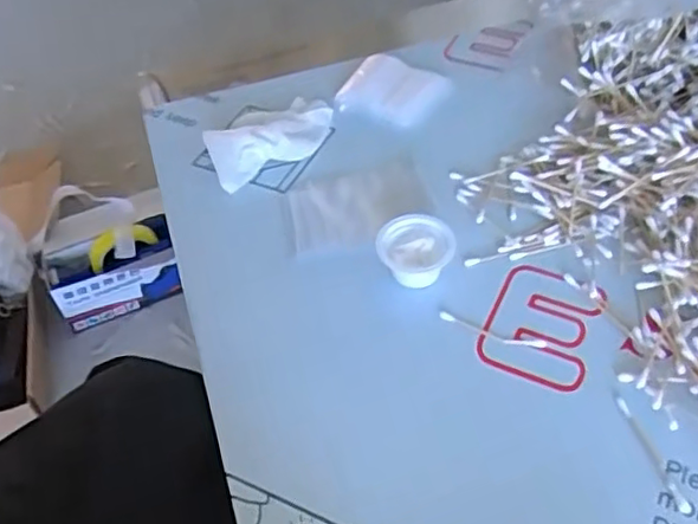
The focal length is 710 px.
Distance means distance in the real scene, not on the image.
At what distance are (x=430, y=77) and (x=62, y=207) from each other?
751 millimetres

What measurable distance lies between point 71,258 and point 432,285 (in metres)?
0.718

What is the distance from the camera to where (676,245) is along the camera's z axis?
0.488 meters

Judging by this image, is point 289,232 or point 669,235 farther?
point 289,232

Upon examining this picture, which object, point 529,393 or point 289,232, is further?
point 289,232

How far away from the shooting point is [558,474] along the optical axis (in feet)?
1.343

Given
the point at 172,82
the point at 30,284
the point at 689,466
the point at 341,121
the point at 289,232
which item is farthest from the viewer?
the point at 30,284

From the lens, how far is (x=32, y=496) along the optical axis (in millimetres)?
382

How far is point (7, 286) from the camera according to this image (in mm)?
1001

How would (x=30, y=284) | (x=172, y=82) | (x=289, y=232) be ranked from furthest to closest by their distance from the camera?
(x=30, y=284) → (x=172, y=82) → (x=289, y=232)

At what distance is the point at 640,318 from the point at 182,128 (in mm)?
414

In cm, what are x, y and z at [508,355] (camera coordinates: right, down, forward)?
(10.5, 6.1, 46.5)

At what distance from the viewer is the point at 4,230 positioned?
960 millimetres

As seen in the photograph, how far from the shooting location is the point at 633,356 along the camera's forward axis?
1.487 feet

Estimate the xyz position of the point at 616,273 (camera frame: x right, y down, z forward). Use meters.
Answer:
(0.186, 0.008, 0.492)

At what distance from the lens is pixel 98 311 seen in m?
1.056

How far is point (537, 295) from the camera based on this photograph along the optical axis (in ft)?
1.618

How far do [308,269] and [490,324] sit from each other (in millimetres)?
140

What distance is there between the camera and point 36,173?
1275mm

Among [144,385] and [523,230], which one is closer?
[144,385]

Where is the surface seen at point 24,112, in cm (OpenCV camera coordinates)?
(-68.5, -31.5, 149.6)

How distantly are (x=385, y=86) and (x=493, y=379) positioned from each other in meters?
0.301

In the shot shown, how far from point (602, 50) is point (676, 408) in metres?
0.303
